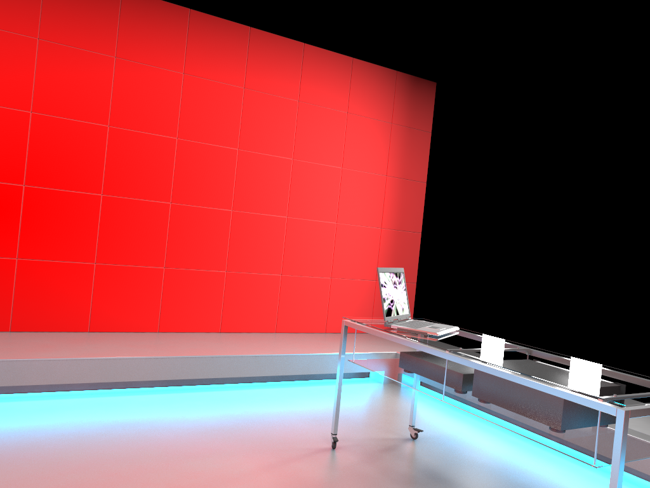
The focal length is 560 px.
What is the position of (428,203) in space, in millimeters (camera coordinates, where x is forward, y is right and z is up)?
(5526, 1019, 396)

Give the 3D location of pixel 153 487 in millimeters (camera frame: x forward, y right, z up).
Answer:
(2319, -707, -1000)

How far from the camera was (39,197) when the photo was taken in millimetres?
3872

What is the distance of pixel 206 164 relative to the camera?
4453mm

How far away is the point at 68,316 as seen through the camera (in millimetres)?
4007

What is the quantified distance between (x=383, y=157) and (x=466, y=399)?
3303mm

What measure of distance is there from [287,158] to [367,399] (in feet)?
6.89

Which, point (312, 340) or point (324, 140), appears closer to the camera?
point (312, 340)

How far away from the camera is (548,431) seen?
2008mm

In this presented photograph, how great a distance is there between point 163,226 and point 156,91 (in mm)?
1016

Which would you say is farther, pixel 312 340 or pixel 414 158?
pixel 414 158

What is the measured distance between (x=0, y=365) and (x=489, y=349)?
260 cm

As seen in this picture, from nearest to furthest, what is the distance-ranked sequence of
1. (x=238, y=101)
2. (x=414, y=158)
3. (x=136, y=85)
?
(x=136, y=85), (x=238, y=101), (x=414, y=158)

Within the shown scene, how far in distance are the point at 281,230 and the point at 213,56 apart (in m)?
1.50

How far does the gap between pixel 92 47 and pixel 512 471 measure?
12.5 ft

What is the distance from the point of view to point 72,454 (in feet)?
8.41

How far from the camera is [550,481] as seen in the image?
9.19 feet

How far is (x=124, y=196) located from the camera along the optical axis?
13.6ft

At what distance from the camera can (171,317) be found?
438 centimetres

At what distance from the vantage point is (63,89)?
3.91 m

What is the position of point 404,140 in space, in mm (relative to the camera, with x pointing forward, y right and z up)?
(5421, 767, 1000)

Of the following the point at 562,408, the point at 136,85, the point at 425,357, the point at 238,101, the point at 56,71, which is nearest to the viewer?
the point at 562,408

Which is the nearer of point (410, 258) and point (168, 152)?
point (168, 152)
